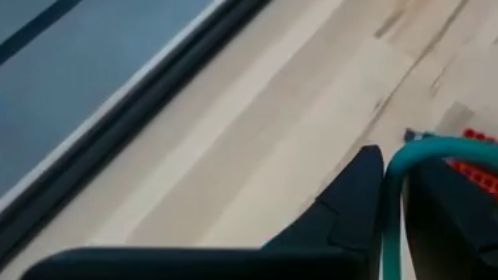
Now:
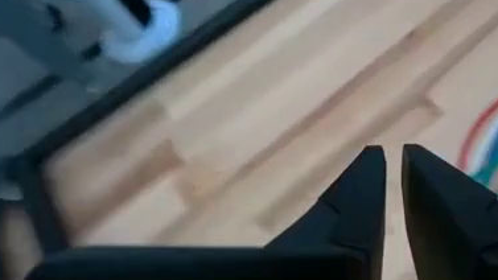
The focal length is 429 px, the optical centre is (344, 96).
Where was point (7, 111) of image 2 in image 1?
out of view
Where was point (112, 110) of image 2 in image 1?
out of view
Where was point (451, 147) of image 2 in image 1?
out of view
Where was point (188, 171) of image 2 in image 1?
out of view
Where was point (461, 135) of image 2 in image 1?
out of view
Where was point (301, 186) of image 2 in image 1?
out of view
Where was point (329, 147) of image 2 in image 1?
out of view
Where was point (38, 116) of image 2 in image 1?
out of view
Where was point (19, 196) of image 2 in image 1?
out of view
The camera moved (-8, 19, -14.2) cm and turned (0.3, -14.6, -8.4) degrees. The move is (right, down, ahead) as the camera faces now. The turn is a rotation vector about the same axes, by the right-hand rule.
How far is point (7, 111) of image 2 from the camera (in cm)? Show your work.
Same point in image 1: out of view, so can't triangulate
Depth ≈ 152.7 cm
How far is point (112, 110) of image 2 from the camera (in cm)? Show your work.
Same point in image 1: out of view, so can't triangulate
Depth ≈ 44.1 cm
